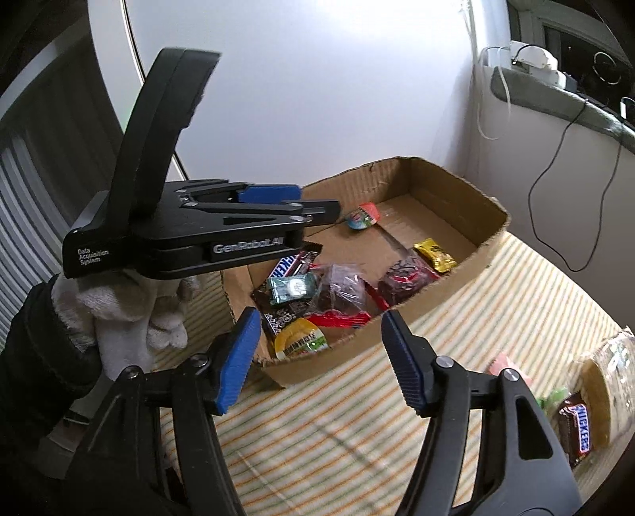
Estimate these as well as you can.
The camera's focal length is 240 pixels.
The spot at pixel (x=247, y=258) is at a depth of 0.102 meters.
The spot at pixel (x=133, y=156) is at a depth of 0.066 meters.
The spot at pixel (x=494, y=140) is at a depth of 0.412 meters.
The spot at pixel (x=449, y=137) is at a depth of 0.439 meters.
